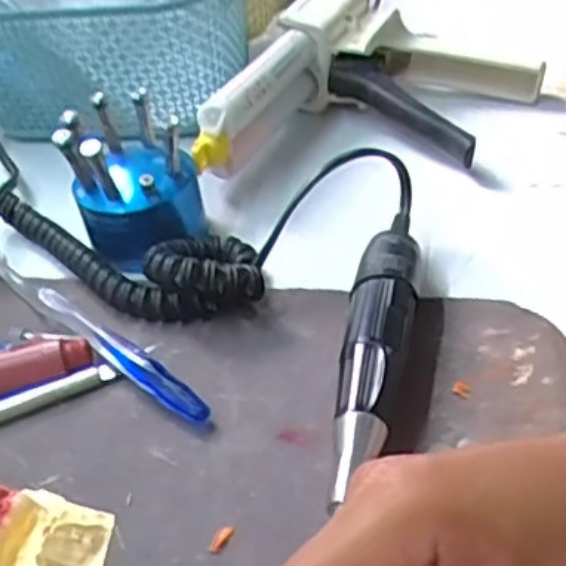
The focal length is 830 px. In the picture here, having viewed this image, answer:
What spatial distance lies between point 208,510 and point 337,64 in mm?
283

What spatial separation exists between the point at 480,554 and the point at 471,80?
0.36 metres

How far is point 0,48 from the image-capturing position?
1.548 ft

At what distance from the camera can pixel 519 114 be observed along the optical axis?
0.48m

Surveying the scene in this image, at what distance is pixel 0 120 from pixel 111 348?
22.3 centimetres

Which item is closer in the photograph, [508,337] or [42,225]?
[508,337]

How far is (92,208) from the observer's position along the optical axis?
0.39 m

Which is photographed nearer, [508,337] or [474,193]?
[508,337]

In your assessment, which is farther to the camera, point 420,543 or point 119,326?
point 119,326

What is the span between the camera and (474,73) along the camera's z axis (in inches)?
18.96

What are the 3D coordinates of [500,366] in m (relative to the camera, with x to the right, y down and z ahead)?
(0.087, 0.033, 0.326)

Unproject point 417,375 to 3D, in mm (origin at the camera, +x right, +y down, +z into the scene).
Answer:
(53, 36, 322)

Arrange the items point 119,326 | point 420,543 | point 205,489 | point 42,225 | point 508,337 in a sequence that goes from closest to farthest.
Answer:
point 420,543 < point 205,489 < point 508,337 < point 119,326 < point 42,225

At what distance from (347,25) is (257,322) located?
0.684ft

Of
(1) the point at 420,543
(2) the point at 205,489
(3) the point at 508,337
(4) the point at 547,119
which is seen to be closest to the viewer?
(1) the point at 420,543

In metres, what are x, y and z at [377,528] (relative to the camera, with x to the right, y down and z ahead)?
(0.021, 0.055, 0.182)

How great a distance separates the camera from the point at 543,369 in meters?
0.32

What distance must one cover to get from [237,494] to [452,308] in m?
0.13

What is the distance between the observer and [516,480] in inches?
7.51

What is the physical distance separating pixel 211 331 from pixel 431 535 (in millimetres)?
194

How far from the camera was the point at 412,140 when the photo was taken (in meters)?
0.46

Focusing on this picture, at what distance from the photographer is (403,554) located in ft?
0.59

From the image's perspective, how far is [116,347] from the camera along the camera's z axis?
347mm
